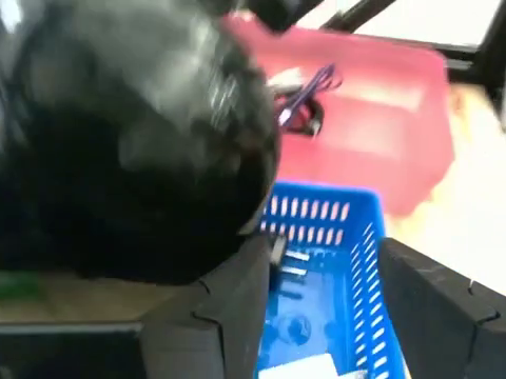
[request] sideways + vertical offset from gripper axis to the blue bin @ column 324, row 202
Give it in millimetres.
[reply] 10 millimetres right; 30 millimetres down
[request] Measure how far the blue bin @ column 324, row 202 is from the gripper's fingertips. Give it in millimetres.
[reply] 122 millimetres
